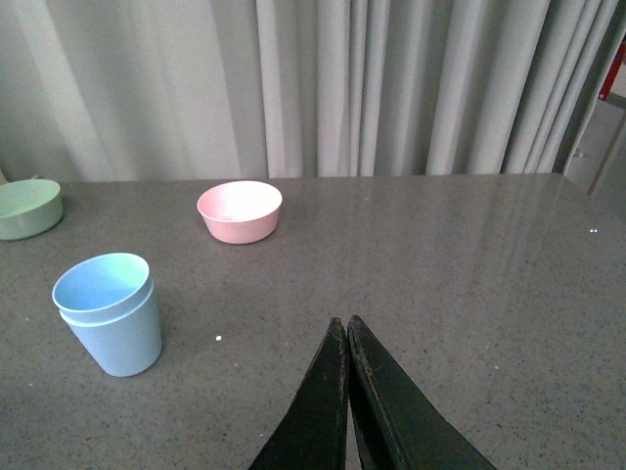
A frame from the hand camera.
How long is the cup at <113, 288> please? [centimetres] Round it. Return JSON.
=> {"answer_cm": 11}
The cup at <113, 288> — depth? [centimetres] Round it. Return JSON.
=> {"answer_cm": 38}
